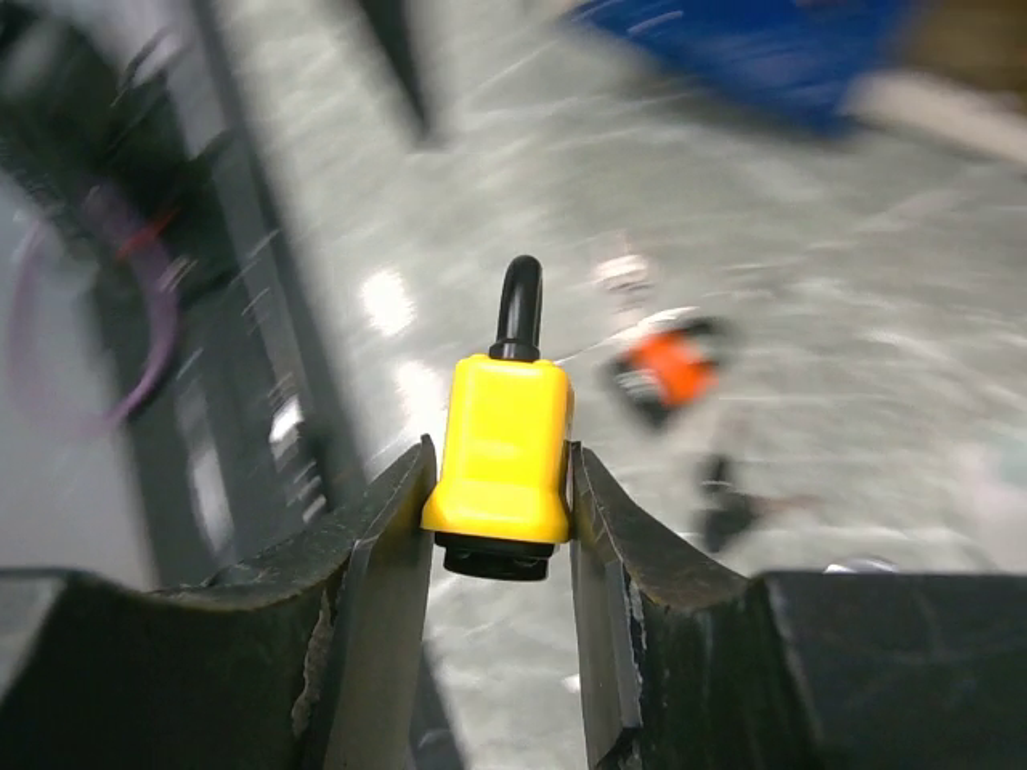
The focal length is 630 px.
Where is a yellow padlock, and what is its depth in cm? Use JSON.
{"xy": [498, 517], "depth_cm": 11.3}
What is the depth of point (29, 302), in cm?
46.1
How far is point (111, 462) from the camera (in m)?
0.42
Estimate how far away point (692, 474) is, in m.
0.36
